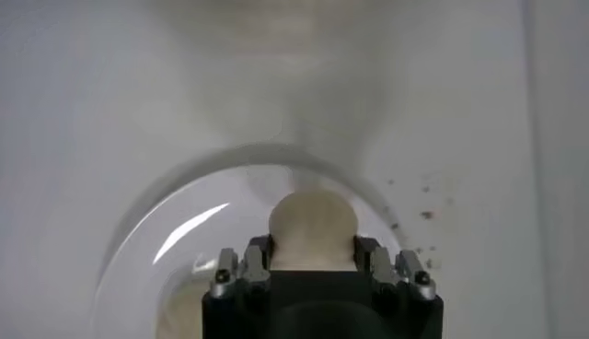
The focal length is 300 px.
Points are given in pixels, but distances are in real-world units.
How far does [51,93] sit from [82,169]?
9.1 cm

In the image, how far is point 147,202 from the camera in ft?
1.119

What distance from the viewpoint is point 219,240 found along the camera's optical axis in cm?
34.7

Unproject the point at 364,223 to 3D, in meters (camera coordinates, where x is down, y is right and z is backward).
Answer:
(0.067, 0.085, -0.383)

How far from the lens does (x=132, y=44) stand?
0.346m

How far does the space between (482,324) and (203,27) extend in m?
0.532

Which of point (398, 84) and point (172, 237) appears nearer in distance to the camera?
point (172, 237)

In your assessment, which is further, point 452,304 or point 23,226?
point 452,304

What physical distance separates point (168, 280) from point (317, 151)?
22.8cm

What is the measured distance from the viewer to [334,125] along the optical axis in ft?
1.260

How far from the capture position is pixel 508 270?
0.411 metres

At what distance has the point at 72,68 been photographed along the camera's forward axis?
0.336 meters

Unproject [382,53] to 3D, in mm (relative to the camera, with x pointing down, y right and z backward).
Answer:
(-156, 113, -400)

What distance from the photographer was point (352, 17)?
15.56 inches

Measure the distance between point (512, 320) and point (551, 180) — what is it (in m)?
0.194

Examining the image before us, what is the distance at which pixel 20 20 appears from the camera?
13.05 inches

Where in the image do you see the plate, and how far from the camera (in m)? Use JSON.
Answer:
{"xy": [176, 250], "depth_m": 0.338}

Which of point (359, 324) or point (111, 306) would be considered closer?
point (359, 324)
